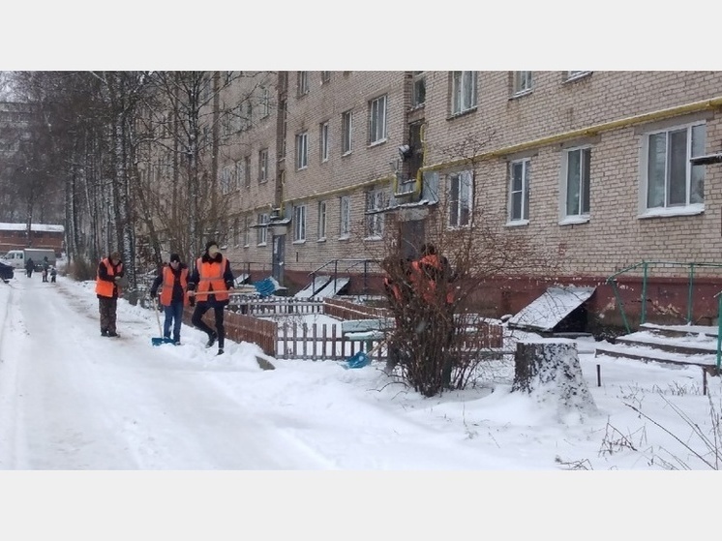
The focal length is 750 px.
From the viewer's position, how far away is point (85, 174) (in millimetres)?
36312

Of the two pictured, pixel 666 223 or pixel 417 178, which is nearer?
pixel 666 223

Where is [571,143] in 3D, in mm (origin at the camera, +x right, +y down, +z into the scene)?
(4106, -2473, 14625)

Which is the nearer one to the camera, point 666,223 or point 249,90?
point 666,223

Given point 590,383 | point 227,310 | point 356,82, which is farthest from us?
point 356,82

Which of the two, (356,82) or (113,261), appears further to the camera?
(356,82)

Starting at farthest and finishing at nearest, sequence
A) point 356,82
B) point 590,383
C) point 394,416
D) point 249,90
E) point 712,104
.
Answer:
point 249,90, point 356,82, point 712,104, point 590,383, point 394,416

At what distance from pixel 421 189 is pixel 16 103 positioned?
84.8 ft

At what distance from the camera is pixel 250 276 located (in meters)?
33.9

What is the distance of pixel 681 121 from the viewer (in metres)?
12.2

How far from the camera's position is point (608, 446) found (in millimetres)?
5551

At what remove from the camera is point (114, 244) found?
2969cm

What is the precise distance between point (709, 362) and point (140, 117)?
19.9m

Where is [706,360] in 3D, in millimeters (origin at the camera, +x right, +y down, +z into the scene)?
(4261, 1109, 9234)

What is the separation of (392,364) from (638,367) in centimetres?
381

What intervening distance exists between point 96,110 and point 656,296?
1828 cm

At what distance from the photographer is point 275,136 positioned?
106 feet

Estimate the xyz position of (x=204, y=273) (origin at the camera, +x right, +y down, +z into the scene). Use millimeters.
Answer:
(-2397, 45, 11500)

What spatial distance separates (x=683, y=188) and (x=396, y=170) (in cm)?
1038

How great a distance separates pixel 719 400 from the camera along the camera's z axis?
7184mm

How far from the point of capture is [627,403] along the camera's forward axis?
7004 millimetres

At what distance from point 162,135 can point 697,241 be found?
716 inches

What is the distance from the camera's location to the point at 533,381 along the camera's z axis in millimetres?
6609
